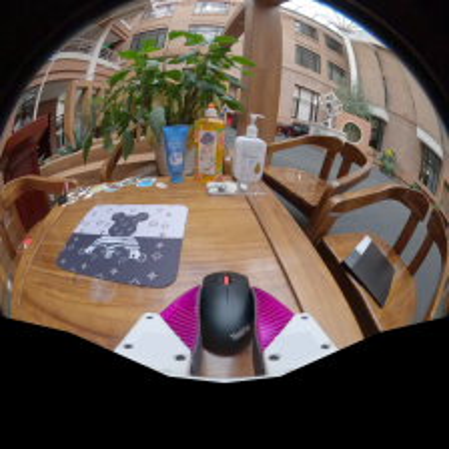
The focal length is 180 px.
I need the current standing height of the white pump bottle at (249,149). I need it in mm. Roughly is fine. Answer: ~142 mm
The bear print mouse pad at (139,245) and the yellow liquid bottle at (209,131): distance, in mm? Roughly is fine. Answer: ~316 mm
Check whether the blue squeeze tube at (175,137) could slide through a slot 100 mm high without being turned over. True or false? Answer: false
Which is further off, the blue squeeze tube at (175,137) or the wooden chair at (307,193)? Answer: the wooden chair
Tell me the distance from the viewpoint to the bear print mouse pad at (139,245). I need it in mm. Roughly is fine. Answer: ~267 mm
